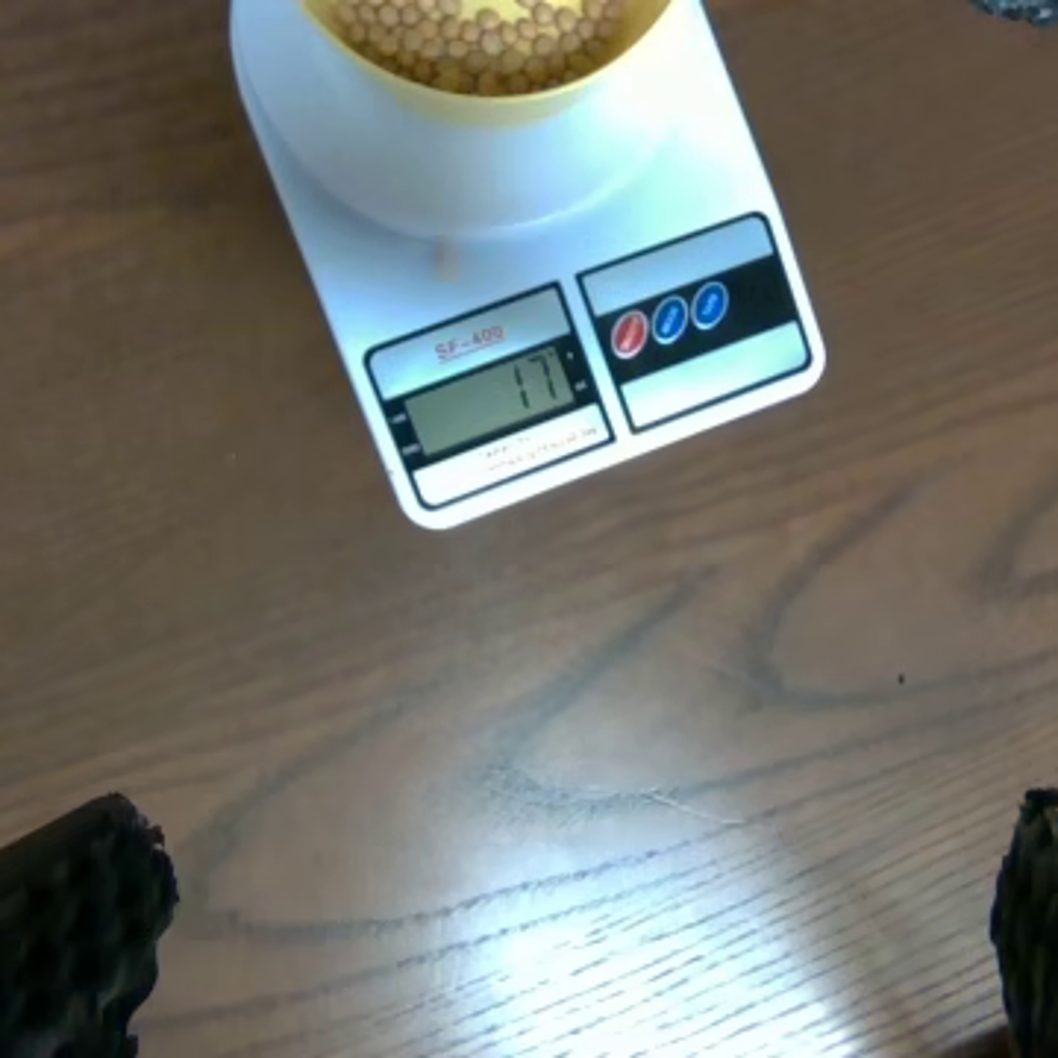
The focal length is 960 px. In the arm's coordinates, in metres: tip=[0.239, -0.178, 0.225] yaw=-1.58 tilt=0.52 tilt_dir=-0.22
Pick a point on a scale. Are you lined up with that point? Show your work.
Scale: pixel (548, 254)
Spot straight below the gripper: (507, 664)
Offset right in the image ≈ 0.010 m
Offset up in the image ≈ 0.133 m
Image right, in the arm's axes = (cos(yaw), sin(yaw)) = (cos(-1.58), sin(-1.58)) = (-0.009, -1.000)
Image up, in the arm's axes = (-sin(yaw), cos(yaw)) = (1.000, -0.009)
Move = offset right · image right + offset up · image up = 0.010 · (-0.009, -1.000) + 0.133 · (1.000, -0.009) = (0.133, -0.011) m
Target = tip + move = (0.239, -0.178) + (0.133, -0.011) = (0.372, -0.189) m
Distance to move = √(0.133² + (-0.011)²) = 0.133 m
Lined up (within 0.02 m)? 0.133 ≥ 0.02, so no
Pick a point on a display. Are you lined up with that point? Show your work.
Display: pixel (509, 392)
Spot straight below the gripper: (507, 664)
Offset right in the image ≈ -0.002 m
Offset up in the image ≈ 0.089 m
Image right, in the arm's axes = (cos(yaw), sin(yaw)) = (cos(-1.58), sin(-1.58)) = (-0.009, -1.000)
Image up, in the arm's axes = (-sin(yaw), cos(yaw)) = (1.000, -0.009)
Move = offset right · image right + offset up · image up = -0.002 · (-0.009, -1.000) + 0.089 · (1.000, -0.009) = (0.089, 0.001) m
Target = tip + move = (0.239, -0.178) + (0.089, 0.001) = (0.328, -0.177) m
Distance to move = √(0.089² + 0.001²) = 0.089 m
Lined up (within 0.02 m)? 0.089 ≥ 0.02, so no
